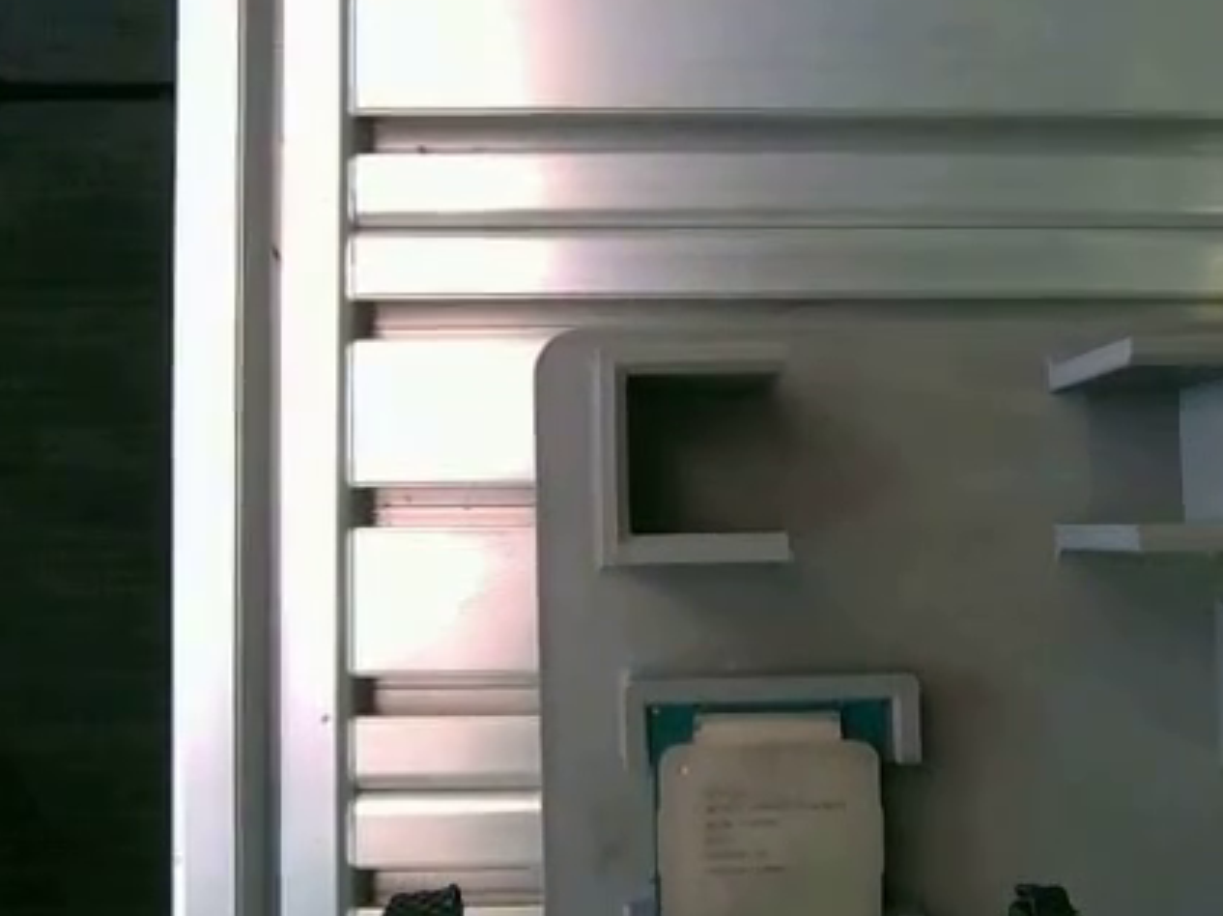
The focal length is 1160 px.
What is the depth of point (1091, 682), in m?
0.239
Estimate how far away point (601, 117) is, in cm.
24.8
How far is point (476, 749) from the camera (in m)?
0.243
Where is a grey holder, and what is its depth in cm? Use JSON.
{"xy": [1201, 421], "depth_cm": 23.2}
